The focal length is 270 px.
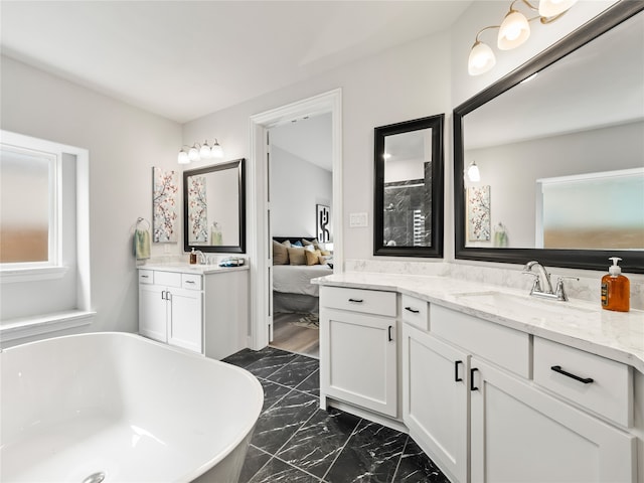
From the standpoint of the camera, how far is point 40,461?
1285mm

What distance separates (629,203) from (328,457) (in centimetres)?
175

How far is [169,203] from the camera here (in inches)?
131

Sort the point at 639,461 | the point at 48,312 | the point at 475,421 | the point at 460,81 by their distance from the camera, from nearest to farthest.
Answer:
the point at 639,461 → the point at 475,421 → the point at 460,81 → the point at 48,312

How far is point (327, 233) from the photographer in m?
7.00

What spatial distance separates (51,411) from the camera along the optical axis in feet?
4.86

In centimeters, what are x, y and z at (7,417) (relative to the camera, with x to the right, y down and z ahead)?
(-158, 88, 136)

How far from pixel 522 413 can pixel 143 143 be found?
3864mm

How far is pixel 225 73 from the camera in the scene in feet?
8.09

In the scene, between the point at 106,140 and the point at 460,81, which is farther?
the point at 106,140

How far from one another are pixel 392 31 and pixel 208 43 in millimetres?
1390

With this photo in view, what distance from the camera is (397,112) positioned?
2.12m

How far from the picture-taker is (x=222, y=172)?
3.08 metres

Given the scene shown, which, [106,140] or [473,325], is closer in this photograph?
[473,325]

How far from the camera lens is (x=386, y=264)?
2.14 meters

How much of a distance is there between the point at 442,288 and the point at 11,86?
11.7 feet

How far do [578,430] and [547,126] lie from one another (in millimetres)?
1294

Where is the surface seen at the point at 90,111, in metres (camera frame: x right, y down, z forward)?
(-2.27, -1.28, 2.65)

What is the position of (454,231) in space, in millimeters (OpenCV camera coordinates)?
(929, -67, 1901)

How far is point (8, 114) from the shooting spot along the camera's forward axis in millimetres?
2150

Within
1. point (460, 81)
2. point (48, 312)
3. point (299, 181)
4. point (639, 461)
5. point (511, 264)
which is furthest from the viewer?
point (299, 181)

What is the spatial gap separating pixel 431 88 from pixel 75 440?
3.06 m

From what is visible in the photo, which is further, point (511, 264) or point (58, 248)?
point (58, 248)
